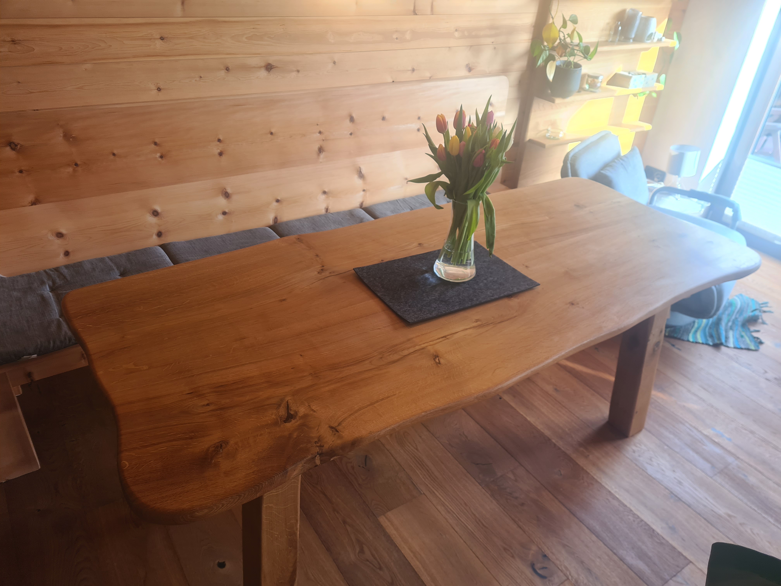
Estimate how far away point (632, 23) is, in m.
3.140
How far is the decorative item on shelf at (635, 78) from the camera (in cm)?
340.4
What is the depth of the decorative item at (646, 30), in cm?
325.3
